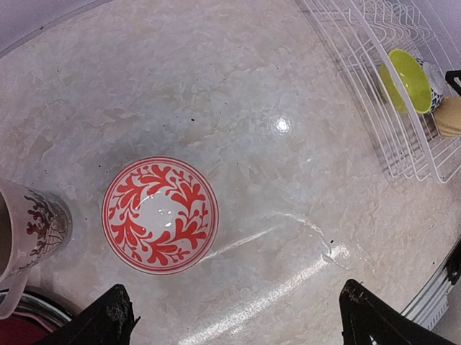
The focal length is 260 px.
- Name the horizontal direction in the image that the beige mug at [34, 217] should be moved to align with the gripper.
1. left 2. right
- 2.
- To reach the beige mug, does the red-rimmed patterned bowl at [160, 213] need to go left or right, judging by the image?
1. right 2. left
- 2.
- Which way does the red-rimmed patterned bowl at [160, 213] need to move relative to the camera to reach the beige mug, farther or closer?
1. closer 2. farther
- 1.
